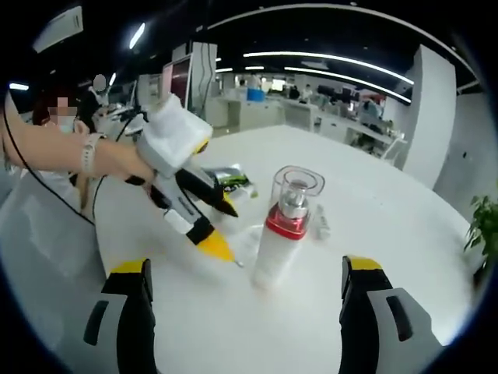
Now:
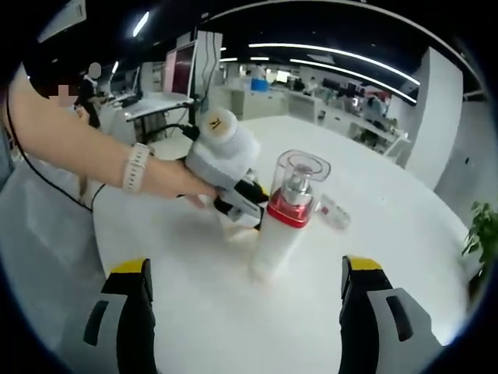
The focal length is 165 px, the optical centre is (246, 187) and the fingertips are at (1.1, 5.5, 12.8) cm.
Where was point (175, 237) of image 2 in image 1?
[176, 246]
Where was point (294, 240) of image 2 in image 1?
[293, 251]
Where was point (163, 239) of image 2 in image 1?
[164, 247]
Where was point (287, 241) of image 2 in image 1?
[286, 253]
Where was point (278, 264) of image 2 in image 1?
[279, 274]
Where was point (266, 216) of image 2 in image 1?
[265, 230]
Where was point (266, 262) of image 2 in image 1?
[266, 271]
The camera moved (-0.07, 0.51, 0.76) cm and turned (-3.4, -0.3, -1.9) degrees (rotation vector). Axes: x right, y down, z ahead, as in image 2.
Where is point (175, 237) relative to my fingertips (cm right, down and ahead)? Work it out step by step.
Same point in image 1: (176, 246)
Lens distortion: too large to triangulate
Depth: about 23.9 cm
Right of the camera: about -11.3 cm
Down from the camera: about 7.9 cm
Offset = (right, down, depth) - fingertips = (-11.3, 7.9, 23.9) - (1.1, 5.5, 12.8) = (-12.4, 2.4, 11.1) cm
Between the fingers? no
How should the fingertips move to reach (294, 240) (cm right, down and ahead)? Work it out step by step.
Same point in image 1: (293, 251)
Lens distortion: small
With the camera's turn undone = (293, 251) rotated by (3.4, 0.3, 1.9) degrees = (291, 242)
Disparity in x = 291 - 294 = -3 px, too small to triangulate
Depth: about 13.8 cm
Right of the camera: about 4.3 cm
Down from the camera: about 4.7 cm
Offset = (right, down, depth) - fingertips = (4.3, 4.7, 13.8) - (1.1, 5.5, 12.8) = (3.2, -0.8, 1.0) cm
Between the fingers? maybe
